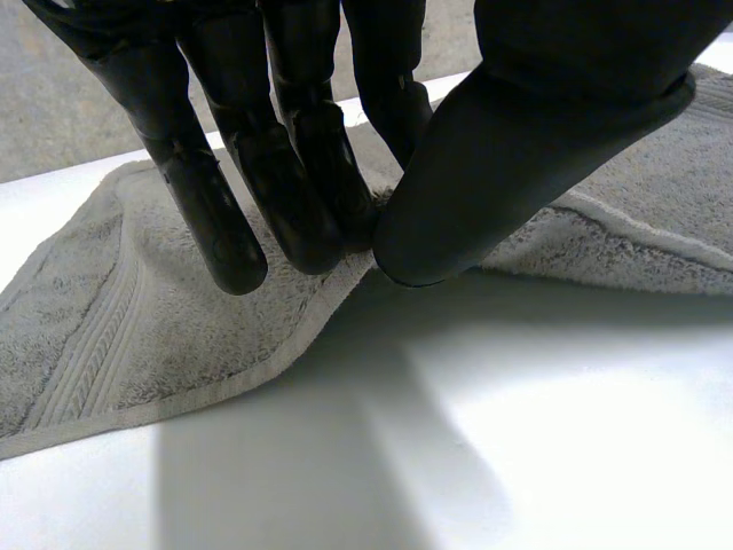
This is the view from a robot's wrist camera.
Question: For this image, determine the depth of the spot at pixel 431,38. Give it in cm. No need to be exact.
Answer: The camera is 71 cm from the spot at pixel 431,38.

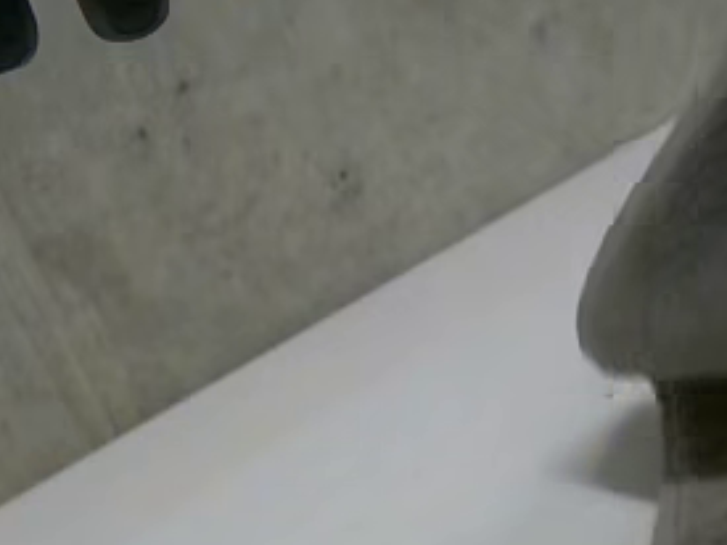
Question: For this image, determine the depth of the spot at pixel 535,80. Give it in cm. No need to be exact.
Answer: The camera is 78 cm from the spot at pixel 535,80.

